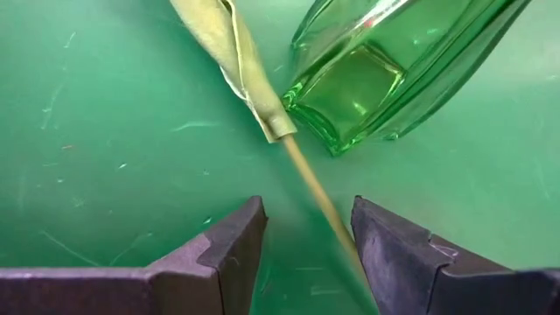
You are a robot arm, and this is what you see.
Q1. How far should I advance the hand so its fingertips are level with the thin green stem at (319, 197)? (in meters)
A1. The remaining forward travel before the fingers are even with the thin green stem at (319, 197) is 0.005 meters.

